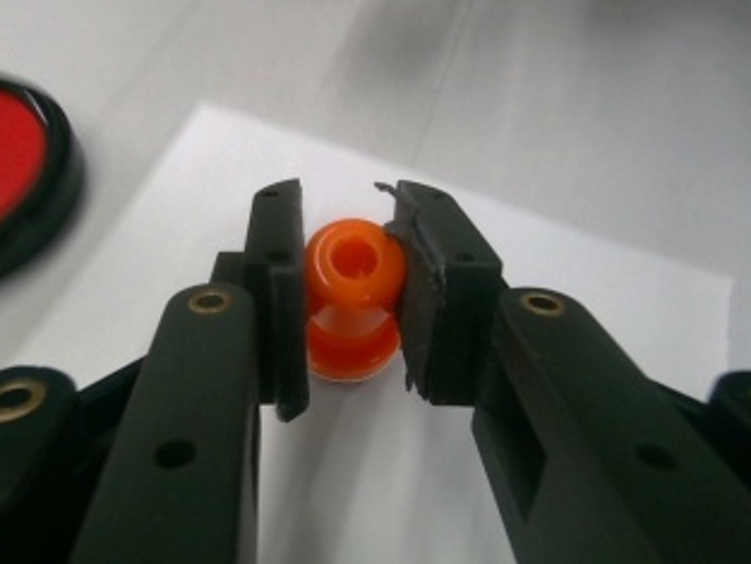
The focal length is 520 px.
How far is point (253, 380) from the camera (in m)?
0.06
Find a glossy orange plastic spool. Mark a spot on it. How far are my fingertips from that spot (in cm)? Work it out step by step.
Where the fingertips would meet: at (335, 253), depth ≈ 10.8 cm
Glossy orange plastic spool: at (356, 270), depth ≈ 10.1 cm
Ahead = object depth − fingertip depth = 10.1 − 10.8 = -0.7 cm
Right of the fingertips ≈ 0.4 cm
Down from the fingertips ≈ 0.3 cm
Total distance = √(ahead² + right² + down²) = √((-0.7)² + 0.4² + 0.3²) = 0.9 cm
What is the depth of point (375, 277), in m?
0.10
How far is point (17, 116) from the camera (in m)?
0.14
